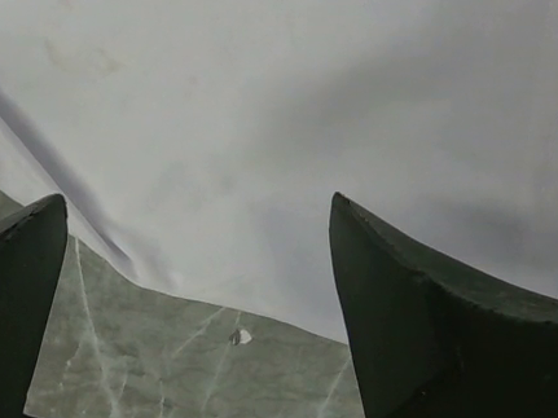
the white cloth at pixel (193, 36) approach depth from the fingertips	10.9 cm
